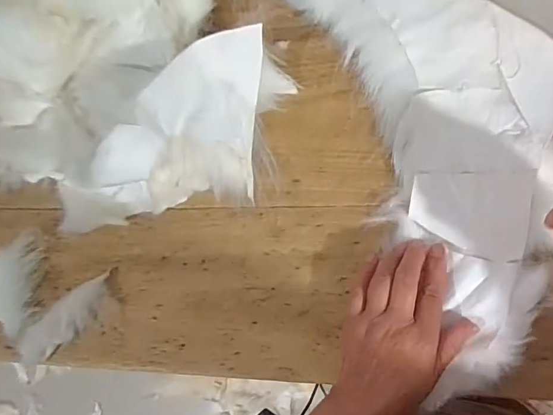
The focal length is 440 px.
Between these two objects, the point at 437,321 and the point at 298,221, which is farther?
the point at 298,221

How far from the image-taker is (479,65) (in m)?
0.366

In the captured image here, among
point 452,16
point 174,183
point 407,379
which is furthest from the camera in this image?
point 174,183

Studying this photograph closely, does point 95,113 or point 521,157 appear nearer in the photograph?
point 521,157

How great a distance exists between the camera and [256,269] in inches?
16.62

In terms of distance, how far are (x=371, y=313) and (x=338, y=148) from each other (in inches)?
6.17

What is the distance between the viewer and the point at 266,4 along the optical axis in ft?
1.286

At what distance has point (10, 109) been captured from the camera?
0.467 m

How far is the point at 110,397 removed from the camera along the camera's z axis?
140.5cm

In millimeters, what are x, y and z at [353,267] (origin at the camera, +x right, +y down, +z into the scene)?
(74, 57, 397)

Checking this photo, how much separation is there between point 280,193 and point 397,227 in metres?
0.114

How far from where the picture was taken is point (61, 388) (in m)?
1.437

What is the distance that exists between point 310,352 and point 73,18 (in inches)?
14.86

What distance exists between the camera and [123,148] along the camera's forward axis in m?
0.346

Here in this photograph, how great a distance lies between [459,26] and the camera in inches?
14.59

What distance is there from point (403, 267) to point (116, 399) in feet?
4.375

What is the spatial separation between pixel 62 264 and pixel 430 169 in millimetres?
364

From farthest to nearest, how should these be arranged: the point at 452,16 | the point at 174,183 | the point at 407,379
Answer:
1. the point at 174,183
2. the point at 452,16
3. the point at 407,379

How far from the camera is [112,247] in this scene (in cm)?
45.2

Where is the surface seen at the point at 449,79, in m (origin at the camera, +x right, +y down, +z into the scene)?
(0.150, -0.109, 0.370)

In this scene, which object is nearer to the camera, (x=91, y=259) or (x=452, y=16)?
(x=452, y=16)

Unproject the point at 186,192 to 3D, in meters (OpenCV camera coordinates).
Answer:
(-0.082, -0.012, 0.434)

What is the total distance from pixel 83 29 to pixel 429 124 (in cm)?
33.2
